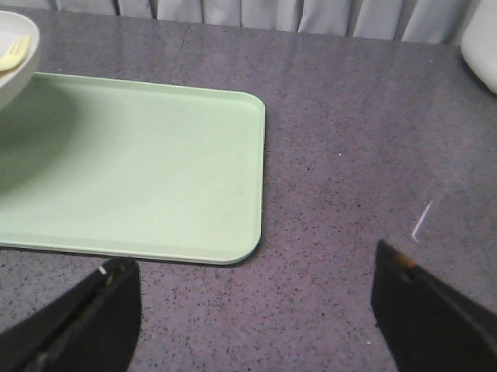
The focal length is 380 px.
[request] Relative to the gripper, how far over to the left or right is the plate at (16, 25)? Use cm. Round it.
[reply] Left: 25 cm.
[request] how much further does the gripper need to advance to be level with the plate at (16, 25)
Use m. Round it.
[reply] 0.35 m.
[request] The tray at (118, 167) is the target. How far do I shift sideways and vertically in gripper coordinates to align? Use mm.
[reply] Left: 139 mm, down: 61 mm.
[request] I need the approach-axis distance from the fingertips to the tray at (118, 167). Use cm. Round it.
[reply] 28 cm.
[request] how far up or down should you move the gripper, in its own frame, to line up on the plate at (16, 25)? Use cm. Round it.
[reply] Up: 8 cm.
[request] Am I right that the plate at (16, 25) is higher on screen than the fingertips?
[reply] Yes.
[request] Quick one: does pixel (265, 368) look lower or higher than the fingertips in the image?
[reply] Lower.
